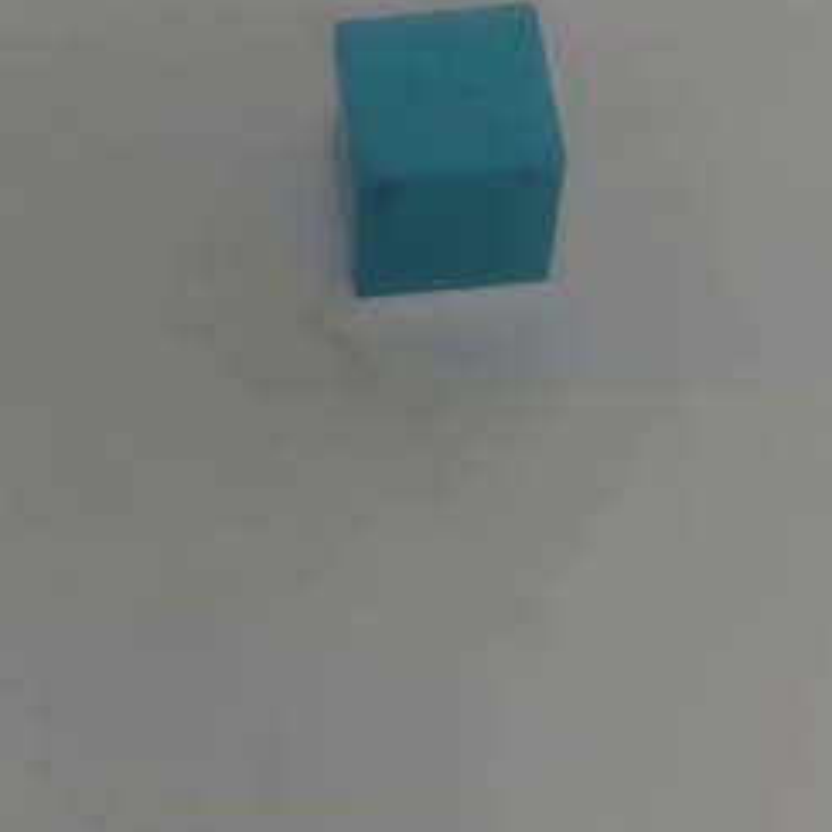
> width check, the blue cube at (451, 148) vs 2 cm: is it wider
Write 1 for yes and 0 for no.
1
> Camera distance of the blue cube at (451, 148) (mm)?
388
